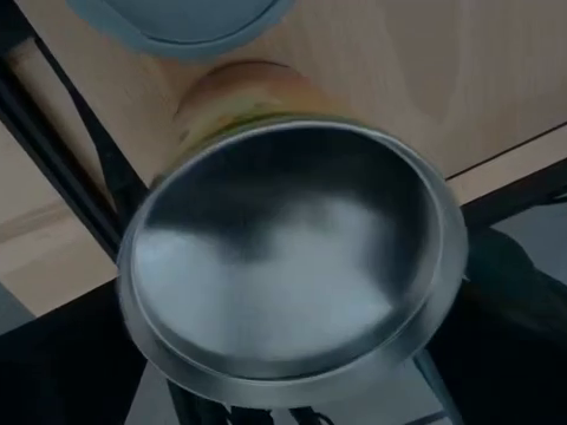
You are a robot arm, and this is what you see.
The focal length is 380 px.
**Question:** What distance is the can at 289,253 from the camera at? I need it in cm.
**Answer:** 8.8

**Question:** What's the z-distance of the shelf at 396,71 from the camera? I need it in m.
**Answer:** 0.159

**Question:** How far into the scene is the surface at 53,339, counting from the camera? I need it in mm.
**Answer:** 59

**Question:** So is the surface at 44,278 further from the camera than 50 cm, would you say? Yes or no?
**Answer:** no

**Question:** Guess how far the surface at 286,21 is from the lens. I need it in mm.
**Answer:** 142

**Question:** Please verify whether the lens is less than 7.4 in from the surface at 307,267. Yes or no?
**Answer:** yes

